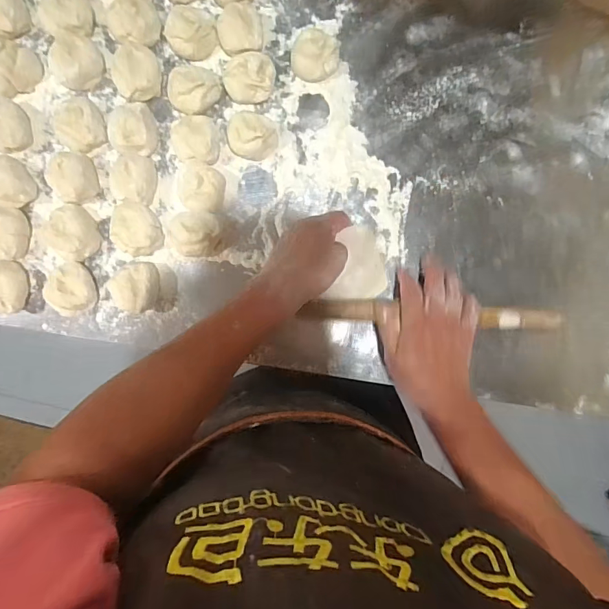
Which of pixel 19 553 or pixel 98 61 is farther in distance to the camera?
pixel 98 61

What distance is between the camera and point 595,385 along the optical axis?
0.520 metres

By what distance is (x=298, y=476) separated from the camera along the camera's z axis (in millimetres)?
279

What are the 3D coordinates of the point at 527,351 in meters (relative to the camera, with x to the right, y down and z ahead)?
(0.264, 0.054, 0.507)

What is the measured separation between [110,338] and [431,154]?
0.421 m

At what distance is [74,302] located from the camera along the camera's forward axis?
1.401 ft

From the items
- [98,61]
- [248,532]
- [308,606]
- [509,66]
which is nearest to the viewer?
[308,606]

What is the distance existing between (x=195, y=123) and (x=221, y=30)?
10.6 centimetres

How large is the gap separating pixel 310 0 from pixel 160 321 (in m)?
0.397

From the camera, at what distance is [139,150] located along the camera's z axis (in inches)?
16.74

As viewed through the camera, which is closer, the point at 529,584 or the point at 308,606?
the point at 308,606

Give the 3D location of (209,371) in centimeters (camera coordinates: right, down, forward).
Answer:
(-7.7, 5.3, 34.2)

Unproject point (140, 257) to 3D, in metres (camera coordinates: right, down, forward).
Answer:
(-0.180, -0.053, 0.453)

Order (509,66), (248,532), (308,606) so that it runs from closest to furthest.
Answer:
(308,606)
(248,532)
(509,66)

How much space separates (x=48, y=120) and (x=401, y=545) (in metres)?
0.499

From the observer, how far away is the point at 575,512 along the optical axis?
1365 mm

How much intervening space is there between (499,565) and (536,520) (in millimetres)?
142

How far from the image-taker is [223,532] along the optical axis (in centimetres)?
21.7

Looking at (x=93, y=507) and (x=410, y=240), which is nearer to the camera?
(x=93, y=507)

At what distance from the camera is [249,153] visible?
44.3cm

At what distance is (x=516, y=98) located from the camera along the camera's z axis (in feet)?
1.586

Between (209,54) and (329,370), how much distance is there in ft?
1.243

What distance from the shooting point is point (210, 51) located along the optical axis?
0.443 meters
